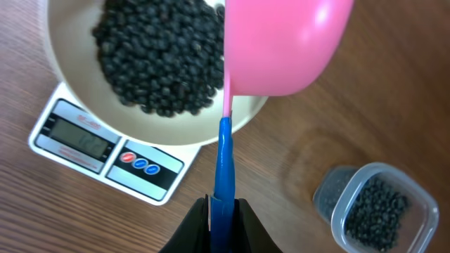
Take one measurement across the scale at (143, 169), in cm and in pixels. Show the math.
Actual size ≈ 15.3 cm
Opposite edges: (41, 113), (181, 178)
Size in the image = √((181 − 41)² + (178 − 113)²) = 154 px
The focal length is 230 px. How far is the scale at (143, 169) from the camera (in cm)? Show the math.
Distance = focal length × actual size / size in the image = 230 × 15.3 / 154 = 22.9 cm
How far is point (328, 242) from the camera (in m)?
0.359
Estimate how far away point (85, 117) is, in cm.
22.6
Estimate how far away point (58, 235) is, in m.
0.253
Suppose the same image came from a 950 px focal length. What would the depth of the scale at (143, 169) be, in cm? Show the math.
Distance = focal length × actual size / size in the image = 950 × 15.3 / 154 = 94.4 cm
